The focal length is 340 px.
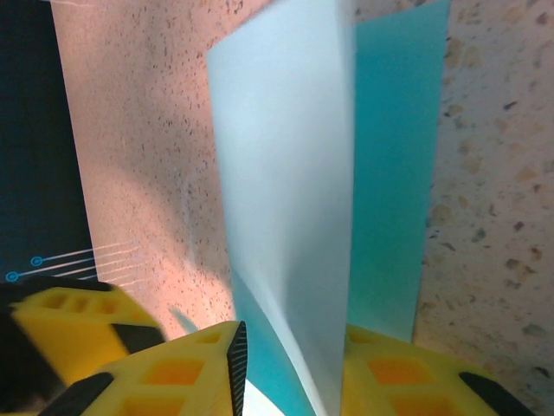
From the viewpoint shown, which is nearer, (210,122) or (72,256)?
(210,122)

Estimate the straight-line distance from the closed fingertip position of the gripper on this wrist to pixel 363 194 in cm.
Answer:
4.5

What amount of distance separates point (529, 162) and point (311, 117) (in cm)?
6.0

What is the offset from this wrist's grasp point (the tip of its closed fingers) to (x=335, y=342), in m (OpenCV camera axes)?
(0.011, -0.006, -0.018)

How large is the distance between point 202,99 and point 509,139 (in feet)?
0.436

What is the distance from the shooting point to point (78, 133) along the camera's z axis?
1.703 ft

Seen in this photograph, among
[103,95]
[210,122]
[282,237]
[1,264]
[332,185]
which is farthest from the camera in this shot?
[1,264]

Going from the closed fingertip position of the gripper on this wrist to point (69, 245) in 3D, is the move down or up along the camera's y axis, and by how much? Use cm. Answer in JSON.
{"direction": "down", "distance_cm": 2.9}

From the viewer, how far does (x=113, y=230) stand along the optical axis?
41.3cm

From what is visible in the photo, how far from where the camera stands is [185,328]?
9.74 inches

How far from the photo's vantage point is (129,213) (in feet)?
1.075

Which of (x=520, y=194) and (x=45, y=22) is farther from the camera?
(x=45, y=22)

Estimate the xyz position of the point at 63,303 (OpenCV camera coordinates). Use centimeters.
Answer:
(-9.9, 4.3, 15.5)

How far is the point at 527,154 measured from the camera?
0.062m

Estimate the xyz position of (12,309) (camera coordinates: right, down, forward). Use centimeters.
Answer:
(-11.4, 4.2, 14.4)

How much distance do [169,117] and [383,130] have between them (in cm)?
15.3

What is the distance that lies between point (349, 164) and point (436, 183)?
1.02 inches

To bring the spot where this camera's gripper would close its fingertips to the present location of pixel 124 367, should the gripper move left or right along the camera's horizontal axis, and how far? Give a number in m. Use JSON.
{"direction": "left", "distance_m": 0.031}

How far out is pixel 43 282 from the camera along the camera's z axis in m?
0.162

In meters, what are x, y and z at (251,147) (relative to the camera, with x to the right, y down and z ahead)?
(-0.011, -0.025, 0.134)

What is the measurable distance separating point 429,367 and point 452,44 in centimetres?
6.4

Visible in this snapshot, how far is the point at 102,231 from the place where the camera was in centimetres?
49.0

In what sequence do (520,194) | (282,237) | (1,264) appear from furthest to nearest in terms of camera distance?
(1,264) > (282,237) > (520,194)

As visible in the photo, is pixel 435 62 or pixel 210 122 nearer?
pixel 435 62

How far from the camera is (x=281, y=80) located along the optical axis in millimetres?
113

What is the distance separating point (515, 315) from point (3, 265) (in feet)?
2.428

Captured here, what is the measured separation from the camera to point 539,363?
66 mm
